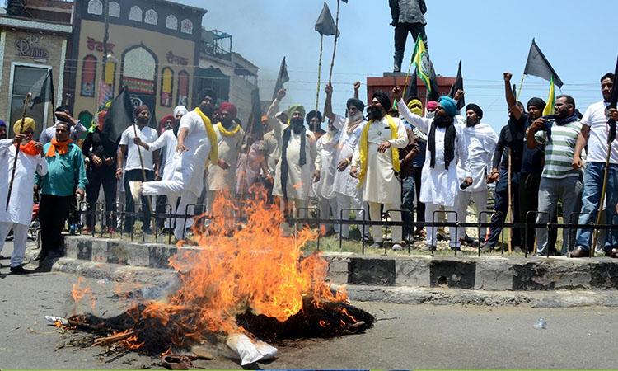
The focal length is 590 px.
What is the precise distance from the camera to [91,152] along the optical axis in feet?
32.3

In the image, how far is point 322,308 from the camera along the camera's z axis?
15.2ft

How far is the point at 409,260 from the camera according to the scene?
641 centimetres

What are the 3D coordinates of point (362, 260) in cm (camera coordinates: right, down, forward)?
(59, 83, 651)

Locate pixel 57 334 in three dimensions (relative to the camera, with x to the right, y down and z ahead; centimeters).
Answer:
(-197, 116, 463)

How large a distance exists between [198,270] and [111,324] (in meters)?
0.76

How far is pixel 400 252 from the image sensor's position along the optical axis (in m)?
7.03

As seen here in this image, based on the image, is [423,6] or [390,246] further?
[423,6]

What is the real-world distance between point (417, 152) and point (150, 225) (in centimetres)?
418

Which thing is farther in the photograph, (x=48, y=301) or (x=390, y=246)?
(x=390, y=246)

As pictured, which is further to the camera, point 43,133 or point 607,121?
point 43,133

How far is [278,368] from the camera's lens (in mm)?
3738

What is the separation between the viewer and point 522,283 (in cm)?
623

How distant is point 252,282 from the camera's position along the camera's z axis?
4586mm

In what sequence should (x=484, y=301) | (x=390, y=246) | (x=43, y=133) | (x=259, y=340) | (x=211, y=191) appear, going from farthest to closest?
(x=43, y=133) → (x=211, y=191) → (x=390, y=246) → (x=484, y=301) → (x=259, y=340)

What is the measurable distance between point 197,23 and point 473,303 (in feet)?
30.4

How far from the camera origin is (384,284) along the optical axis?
21.1ft

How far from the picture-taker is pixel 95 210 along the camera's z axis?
28.4 feet

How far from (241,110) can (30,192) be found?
323 cm

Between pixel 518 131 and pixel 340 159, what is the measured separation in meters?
2.71

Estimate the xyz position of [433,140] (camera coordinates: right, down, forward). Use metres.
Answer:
(1.68, -0.60, 7.96)

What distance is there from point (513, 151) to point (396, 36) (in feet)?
16.7

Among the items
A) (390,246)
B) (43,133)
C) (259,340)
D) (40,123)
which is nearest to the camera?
(259,340)
